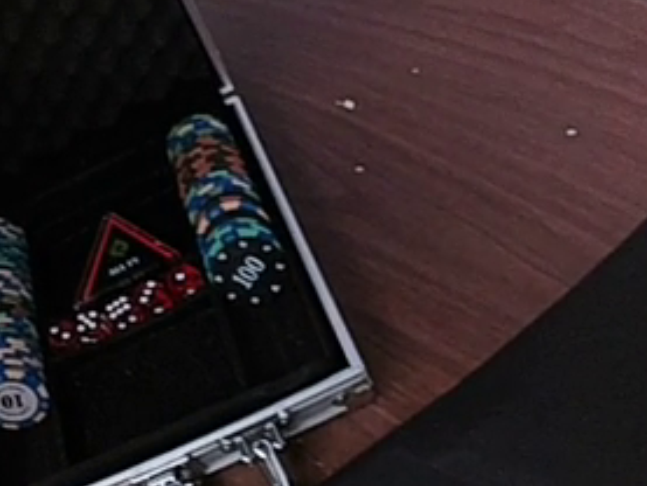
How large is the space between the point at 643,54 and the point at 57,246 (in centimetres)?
38.0

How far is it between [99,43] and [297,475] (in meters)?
0.254

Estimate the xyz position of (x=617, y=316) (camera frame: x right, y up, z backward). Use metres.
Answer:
(0.136, -0.034, -0.348)

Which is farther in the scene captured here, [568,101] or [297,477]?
[568,101]

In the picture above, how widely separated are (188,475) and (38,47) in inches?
9.45

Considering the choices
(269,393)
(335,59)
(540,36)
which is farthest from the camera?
(335,59)

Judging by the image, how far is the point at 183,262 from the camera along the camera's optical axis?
1.395 feet

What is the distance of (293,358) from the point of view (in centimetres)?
38.5

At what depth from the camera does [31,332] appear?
408 millimetres

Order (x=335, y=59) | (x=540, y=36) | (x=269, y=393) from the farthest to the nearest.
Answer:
1. (x=335, y=59)
2. (x=540, y=36)
3. (x=269, y=393)

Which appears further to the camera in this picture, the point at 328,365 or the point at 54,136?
the point at 54,136

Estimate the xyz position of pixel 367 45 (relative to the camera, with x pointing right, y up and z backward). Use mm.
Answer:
(30, 131, -517)

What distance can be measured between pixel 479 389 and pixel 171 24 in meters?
0.258

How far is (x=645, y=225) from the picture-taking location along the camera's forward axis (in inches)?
14.55

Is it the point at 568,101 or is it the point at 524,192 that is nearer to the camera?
the point at 524,192

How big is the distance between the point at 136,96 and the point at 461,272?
0.218 m

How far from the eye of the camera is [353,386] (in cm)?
35.2

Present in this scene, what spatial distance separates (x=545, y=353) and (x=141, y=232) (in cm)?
23.7

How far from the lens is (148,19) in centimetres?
42.3

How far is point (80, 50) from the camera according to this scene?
1.375 ft

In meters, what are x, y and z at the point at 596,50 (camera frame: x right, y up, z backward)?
(0.170, 0.120, -0.464)

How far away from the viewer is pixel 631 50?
18.00 inches

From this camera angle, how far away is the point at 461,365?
36.7cm
